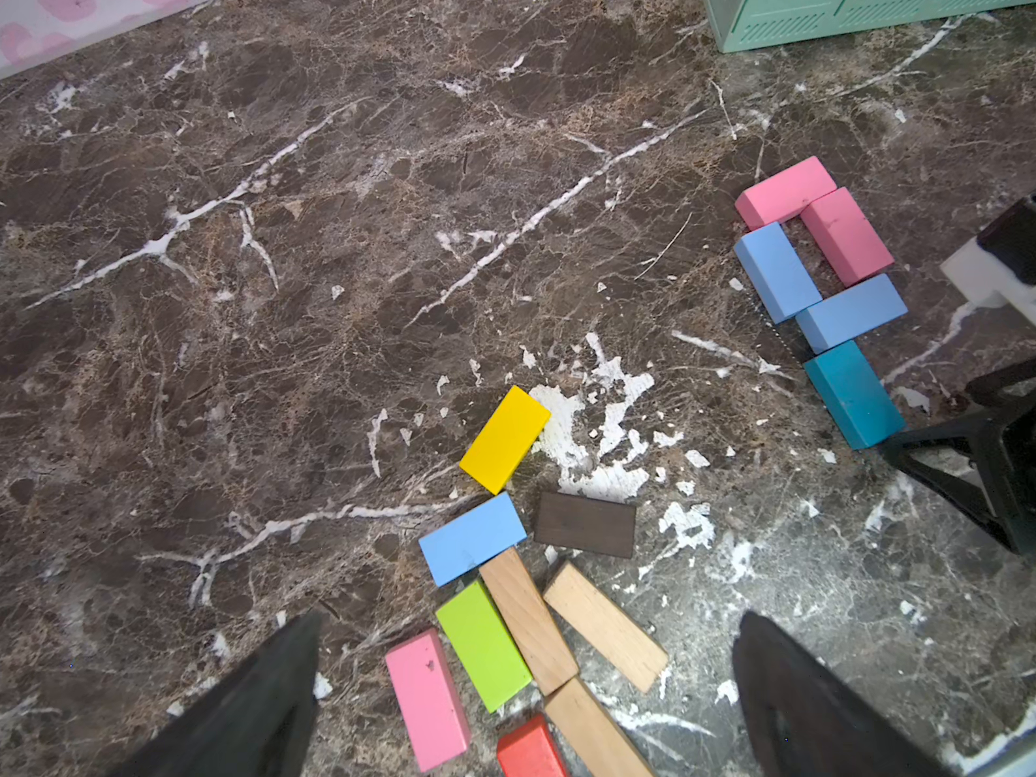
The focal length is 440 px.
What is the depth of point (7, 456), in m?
0.298
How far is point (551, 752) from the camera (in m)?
0.241
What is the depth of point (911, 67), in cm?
34.7
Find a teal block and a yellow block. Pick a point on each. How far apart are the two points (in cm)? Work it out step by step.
Teal block: pixel (853, 394), depth ≈ 28.0 cm
Yellow block: pixel (505, 441), depth ≈ 27.7 cm
Offset across the image ≈ 22.4 cm
Depth offset = 28.0 − 27.7 = 0.3 cm
Straight-line distance = √(offset across the image² + depth offset²) = √(22.4² + 0.3²) = 22.4 cm
